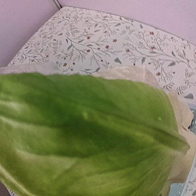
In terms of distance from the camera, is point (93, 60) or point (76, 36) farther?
point (76, 36)

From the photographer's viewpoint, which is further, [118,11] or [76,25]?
[76,25]

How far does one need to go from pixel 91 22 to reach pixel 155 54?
34.1cm

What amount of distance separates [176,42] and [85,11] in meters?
0.48

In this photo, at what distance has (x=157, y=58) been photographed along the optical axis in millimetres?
416

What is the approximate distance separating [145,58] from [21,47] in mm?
731

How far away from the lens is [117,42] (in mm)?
487

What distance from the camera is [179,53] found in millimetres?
398

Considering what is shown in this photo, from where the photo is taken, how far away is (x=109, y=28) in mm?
530

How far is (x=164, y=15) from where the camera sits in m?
0.39

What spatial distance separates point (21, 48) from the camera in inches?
29.13

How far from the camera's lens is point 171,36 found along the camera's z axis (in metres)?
0.43

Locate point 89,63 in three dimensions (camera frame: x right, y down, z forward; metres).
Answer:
(-0.031, -0.122, 0.488)

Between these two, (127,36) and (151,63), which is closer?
(151,63)

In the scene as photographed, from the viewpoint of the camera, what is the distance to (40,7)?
2.223 ft

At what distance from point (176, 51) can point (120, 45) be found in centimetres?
20.4

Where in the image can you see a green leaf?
[75, 135]

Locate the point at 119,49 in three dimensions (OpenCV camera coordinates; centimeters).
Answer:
(7.5, -17.0, 47.3)
